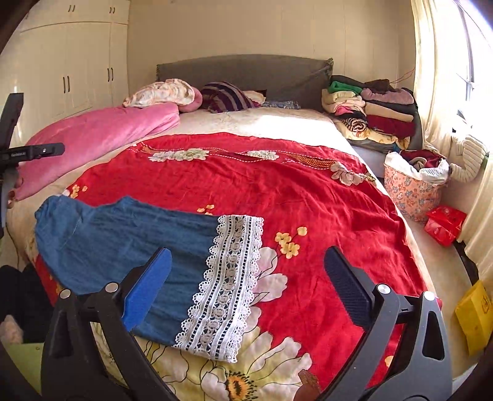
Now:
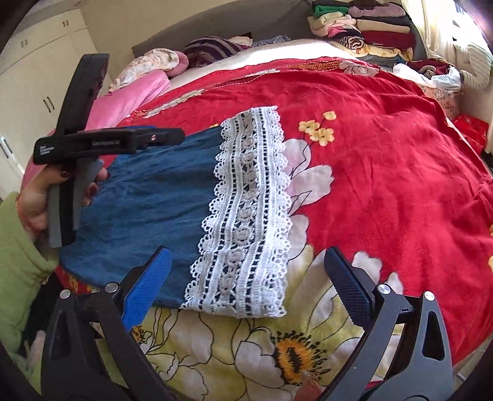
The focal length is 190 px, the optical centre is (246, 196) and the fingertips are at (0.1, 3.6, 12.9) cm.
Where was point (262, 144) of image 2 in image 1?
[245, 251]
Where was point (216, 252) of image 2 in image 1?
[200, 319]
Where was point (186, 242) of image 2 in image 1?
[180, 305]
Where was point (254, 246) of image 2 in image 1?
[225, 322]
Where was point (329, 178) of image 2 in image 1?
[283, 286]
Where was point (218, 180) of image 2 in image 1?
[208, 268]
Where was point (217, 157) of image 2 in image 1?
[210, 250]
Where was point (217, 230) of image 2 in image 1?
[202, 304]
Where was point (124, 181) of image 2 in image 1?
[129, 231]
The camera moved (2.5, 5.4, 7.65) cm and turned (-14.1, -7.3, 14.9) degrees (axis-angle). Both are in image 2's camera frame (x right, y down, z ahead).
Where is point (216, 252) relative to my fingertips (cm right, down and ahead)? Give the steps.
In image 1: (200, 319)
Lens distortion: too large to triangulate
Estimated depth ≈ 13.1 cm
Right of the camera = (x − centre x) × depth ÷ focal length = (216 − 246) × 13.1 ÷ 190 = -2.1 cm
Down from the camera = (y − centre y) × depth ÷ focal length = (252 − 196) × 13.1 ÷ 190 = 3.9 cm
Offset = (right, down, depth) − fingertips = (-2.1, 3.9, 13.1) − (0.1, 3.6, 12.9) = (-2.2, 0.3, 0.2) cm
Would closing now pinch that exact spot? maybe
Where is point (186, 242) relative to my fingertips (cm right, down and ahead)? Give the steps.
In image 1: (180, 305)
Lens distortion: too large to triangulate
Estimated depth ≈ 14.6 cm
Right of the camera ≈ -4.8 cm
Down from the camera ≈ 3.7 cm
Offset = (right, down, depth) − fingertips = (-4.8, 3.7, 14.6) − (0.1, 3.6, 12.9) = (-4.9, 0.1, 1.7) cm
Would closing now pinch that exact spot? no
